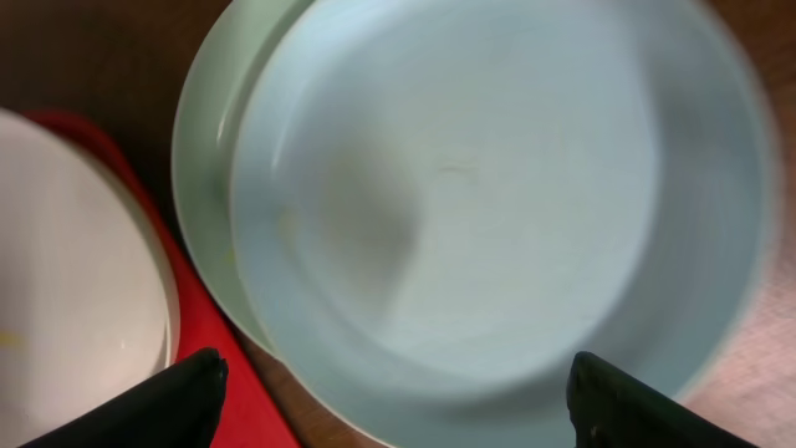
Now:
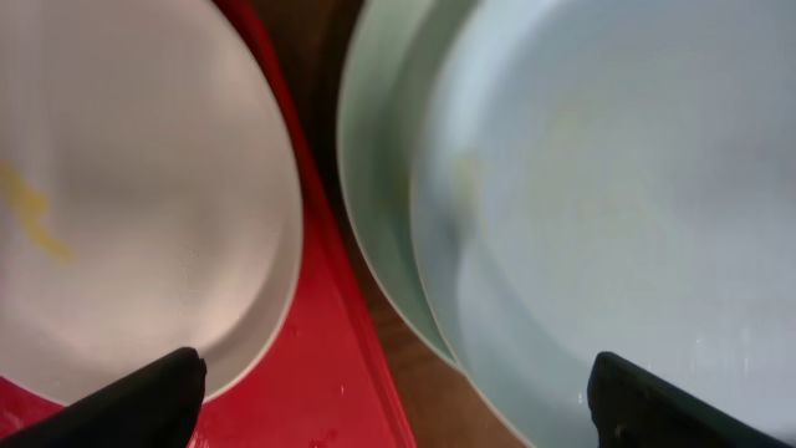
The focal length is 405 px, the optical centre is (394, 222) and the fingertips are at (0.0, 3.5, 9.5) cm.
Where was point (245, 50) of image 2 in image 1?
[87, 163]
